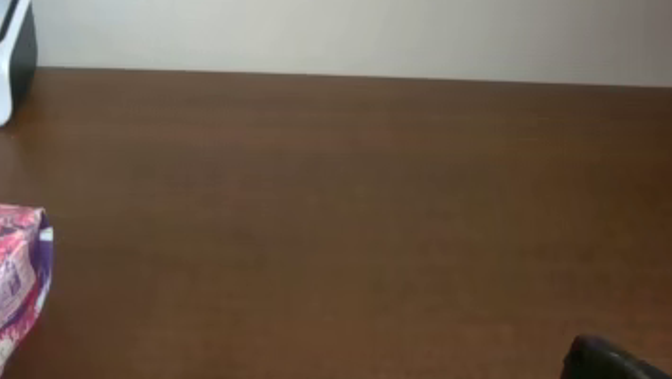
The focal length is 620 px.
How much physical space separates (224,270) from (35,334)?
112 millimetres

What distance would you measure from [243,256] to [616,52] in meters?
0.47

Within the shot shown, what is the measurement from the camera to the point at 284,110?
555mm

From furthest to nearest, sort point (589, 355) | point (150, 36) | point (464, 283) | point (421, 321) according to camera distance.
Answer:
point (150, 36) > point (464, 283) > point (421, 321) > point (589, 355)

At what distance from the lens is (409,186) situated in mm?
470

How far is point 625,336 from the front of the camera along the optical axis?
1.198 feet

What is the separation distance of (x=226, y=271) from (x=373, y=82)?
12.56 inches

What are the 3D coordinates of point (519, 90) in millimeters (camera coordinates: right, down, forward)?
(180, -101, 642)

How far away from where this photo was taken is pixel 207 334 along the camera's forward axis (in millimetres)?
326

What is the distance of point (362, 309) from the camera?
14.03 inches

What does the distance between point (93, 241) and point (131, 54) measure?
28.6cm

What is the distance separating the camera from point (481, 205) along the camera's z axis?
1.503 ft

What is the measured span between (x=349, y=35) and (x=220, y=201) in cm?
26.2

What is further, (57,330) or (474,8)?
(474,8)

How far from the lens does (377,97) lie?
1.955 ft

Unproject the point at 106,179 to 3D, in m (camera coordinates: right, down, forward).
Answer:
(-0.169, -0.007, 0.435)

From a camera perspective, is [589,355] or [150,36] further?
[150,36]

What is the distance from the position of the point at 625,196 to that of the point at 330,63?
28.8 centimetres

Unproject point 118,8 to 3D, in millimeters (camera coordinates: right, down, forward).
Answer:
(-214, -178, 570)

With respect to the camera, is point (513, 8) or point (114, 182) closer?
point (114, 182)

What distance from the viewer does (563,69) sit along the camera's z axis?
0.66 m

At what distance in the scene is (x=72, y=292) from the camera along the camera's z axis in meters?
0.34

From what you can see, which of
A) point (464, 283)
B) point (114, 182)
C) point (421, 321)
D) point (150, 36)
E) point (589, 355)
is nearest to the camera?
point (589, 355)
